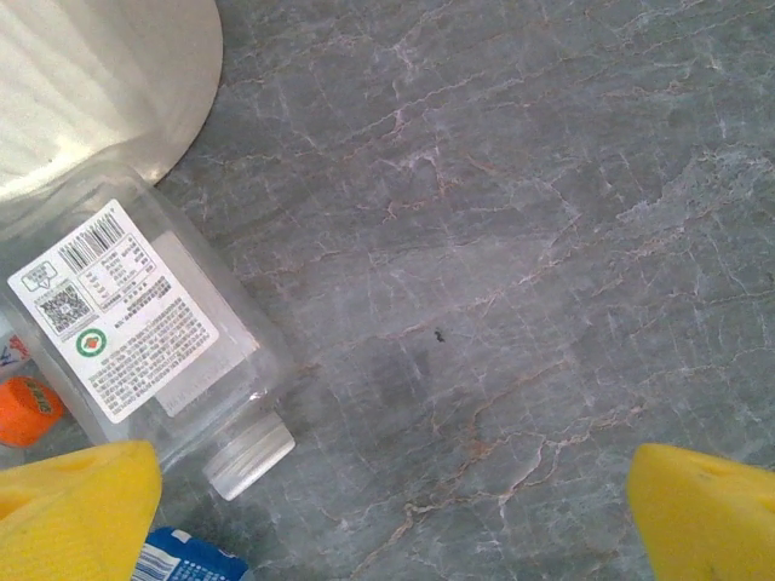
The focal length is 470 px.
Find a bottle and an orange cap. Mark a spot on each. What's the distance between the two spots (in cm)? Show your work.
Bottle: at (136, 321), depth ≈ 21.0 cm
Orange cap: at (30, 408), depth ≈ 21.9 cm
Difference in the image plane ≈ 6.9 cm
Depth difference = 21.9 − 21.0 = 0.9 cm
Distance = √(difference in the image plane² + depth difference²) = √(6.9² + 0.9²) = 7.0 cm
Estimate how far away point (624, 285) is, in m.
0.260
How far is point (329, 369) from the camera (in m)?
0.255
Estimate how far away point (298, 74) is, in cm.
28.6
